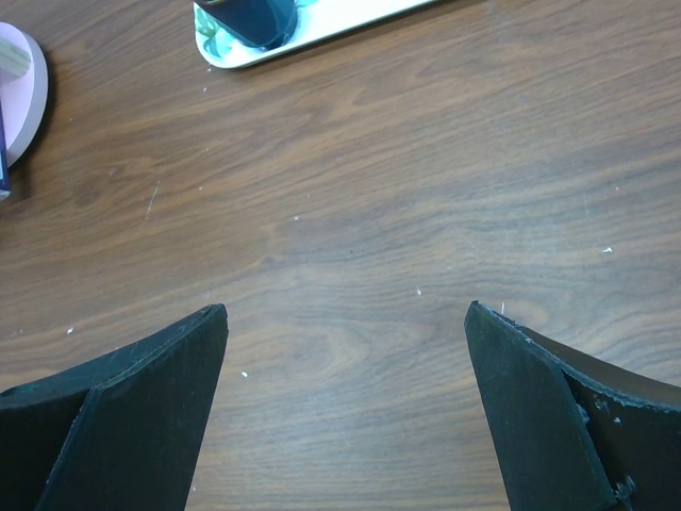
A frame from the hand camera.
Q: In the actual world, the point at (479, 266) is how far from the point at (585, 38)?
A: 178mm or so.
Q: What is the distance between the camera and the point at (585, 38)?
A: Roughly 293mm.
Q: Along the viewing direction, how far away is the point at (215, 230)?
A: Roughly 380mm from the viewpoint.
